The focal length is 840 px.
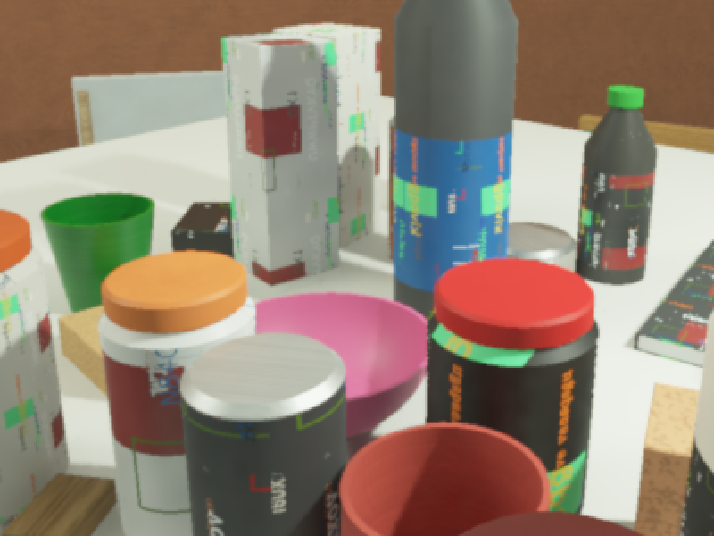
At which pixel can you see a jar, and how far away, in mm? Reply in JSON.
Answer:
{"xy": [147, 372], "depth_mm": 392}

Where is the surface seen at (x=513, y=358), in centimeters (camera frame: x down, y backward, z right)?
(4.2, -38.3, 7.2)

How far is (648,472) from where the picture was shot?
36.2cm

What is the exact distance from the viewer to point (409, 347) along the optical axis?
561 millimetres

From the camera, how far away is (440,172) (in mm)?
580

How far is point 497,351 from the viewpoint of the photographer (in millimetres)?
386

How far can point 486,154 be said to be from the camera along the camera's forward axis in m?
0.577

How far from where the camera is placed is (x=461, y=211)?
1.932ft

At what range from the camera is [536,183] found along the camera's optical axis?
997 millimetres

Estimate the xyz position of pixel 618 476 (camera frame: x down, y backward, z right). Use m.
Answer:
(0.119, -0.475, 0.150)

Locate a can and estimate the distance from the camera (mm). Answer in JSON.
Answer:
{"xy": [266, 490], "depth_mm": 341}

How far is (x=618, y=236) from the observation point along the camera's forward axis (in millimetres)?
697
